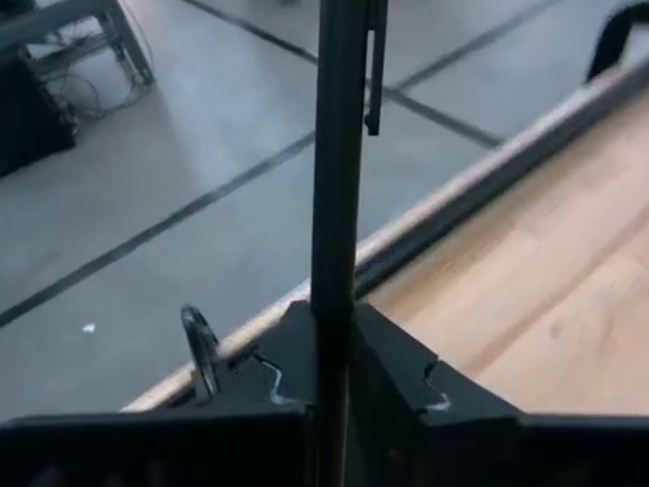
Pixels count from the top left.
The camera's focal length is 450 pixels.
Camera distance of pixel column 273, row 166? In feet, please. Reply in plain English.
Its depth is about 6.5 feet.
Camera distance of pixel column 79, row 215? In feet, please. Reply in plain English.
Its depth is about 6.5 feet.
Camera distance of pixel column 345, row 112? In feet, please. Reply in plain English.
Its depth is about 0.3 feet.
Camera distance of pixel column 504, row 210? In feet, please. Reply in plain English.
Its depth is about 1.3 feet.
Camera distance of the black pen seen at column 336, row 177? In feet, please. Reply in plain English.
Its depth is about 0.3 feet.
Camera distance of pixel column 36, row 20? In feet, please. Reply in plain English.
Its depth is about 7.0 feet.
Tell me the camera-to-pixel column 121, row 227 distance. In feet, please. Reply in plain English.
Depth: 6.2 feet.
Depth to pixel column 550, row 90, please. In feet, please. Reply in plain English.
6.8 feet.
